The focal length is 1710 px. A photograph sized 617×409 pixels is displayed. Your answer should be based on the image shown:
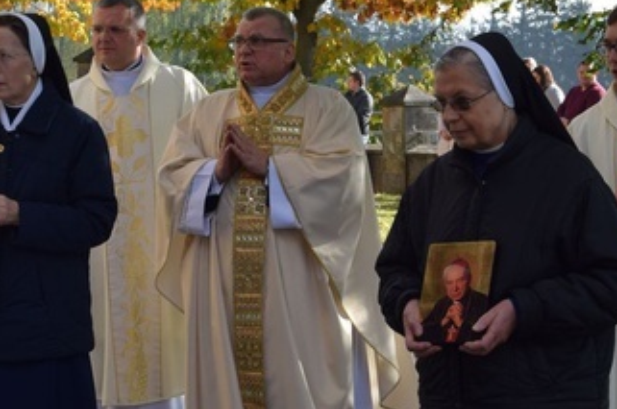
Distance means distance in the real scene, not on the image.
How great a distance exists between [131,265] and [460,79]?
4.04 metres

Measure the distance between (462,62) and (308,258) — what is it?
269 cm

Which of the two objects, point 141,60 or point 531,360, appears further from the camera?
point 141,60

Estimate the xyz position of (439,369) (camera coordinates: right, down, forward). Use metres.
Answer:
(0.36, 0.45, 4.68)

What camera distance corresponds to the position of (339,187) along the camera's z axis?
7191mm

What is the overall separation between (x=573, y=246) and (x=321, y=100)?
290cm

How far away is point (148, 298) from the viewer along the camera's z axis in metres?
8.32

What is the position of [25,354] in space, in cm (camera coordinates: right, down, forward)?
(-102, 54, 621)

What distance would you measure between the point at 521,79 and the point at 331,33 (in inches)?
612

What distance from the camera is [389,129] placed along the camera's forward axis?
26672mm

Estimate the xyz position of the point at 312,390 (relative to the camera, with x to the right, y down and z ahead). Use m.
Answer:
(0.02, 0.77, 7.12)

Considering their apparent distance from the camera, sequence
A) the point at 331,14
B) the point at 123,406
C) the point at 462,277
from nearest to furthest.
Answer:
the point at 462,277 → the point at 123,406 → the point at 331,14

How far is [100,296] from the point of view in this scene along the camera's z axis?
8330 millimetres

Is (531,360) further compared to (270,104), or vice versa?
(270,104)

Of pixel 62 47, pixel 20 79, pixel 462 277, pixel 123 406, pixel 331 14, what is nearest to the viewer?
pixel 462 277

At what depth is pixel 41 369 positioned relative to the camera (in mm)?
6304

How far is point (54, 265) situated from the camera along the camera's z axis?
6.31 m

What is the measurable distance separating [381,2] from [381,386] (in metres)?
13.1

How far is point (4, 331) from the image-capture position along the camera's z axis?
20.4 feet

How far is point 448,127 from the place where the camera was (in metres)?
4.69

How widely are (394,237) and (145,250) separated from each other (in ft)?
12.0

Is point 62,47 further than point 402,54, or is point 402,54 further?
point 62,47

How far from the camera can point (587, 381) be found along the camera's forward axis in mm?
4647
